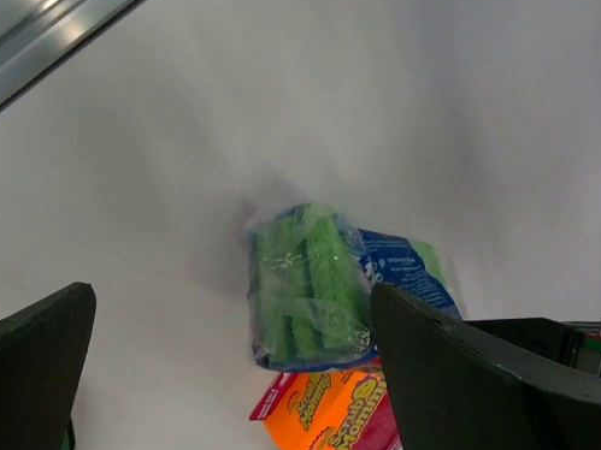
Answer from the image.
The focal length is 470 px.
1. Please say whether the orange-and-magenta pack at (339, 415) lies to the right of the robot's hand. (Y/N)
Y.
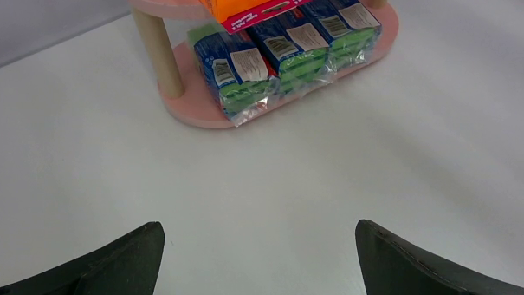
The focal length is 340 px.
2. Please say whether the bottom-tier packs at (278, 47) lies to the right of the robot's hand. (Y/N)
Y.
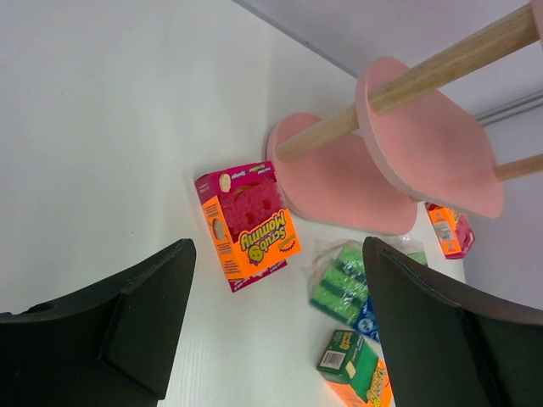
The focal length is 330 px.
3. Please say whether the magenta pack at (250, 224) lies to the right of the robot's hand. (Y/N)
N.
